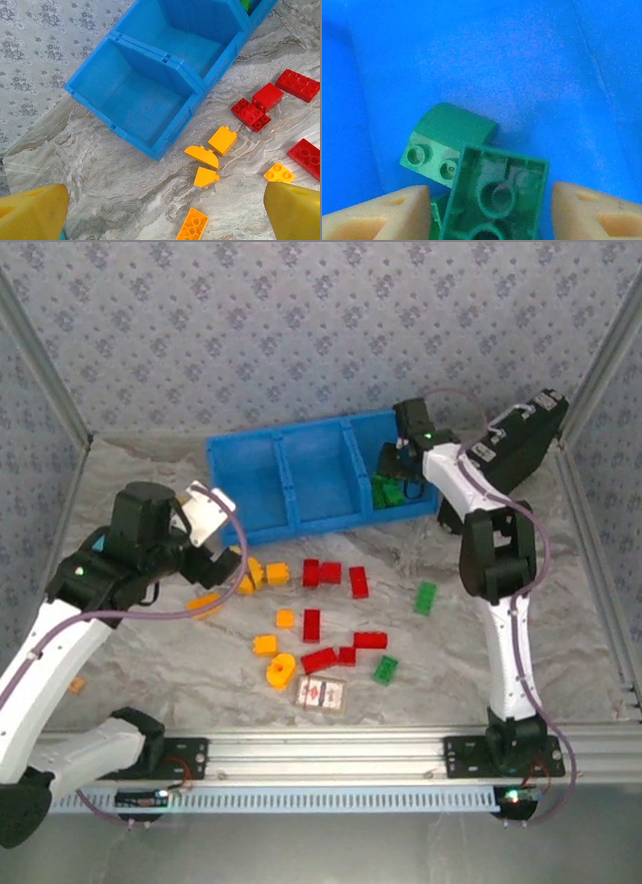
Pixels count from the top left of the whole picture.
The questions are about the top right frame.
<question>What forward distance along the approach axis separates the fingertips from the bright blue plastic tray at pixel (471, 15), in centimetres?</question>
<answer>9.4 centimetres</answer>
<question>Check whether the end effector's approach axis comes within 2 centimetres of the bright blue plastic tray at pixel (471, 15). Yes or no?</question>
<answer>no</answer>
